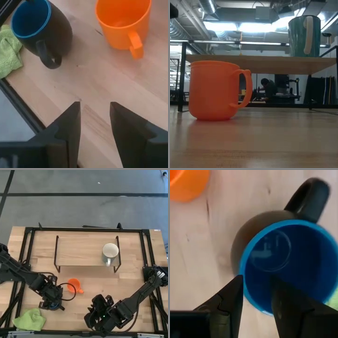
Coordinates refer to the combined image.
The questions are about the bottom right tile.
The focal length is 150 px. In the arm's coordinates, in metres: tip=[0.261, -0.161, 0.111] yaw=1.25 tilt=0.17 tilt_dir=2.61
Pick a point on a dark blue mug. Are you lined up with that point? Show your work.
Dark blue mug: pixel (290, 261)
Where the gripper would land: (248, 257)
Gap right in the image ≈ 0.055 m
Gap up in the image ≈ -0.004 m
Image right, in the arm's axes = (cos(yaw), sin(yaw)) = (cos(1.25), sin(1.25)) = (0.315, 0.949)
Image up, in the arm's axes = (-sin(yaw), cos(yaw)) = (-0.949, 0.315)
Move = gap right * image right + gap up * image up = 0.055 * (0.315, 0.949) + (-0.004) * (-0.949, 0.315) = (0.021, 0.051) m
Target = tip + move = (0.261, -0.161) + (0.021, 0.051) = (0.282, -0.110) m
Length of the move = sqrt(0.021^2 + 0.051^2) = 0.055 m
Lined up (within 0.02 m)? 0.055 >= 0.02, so no
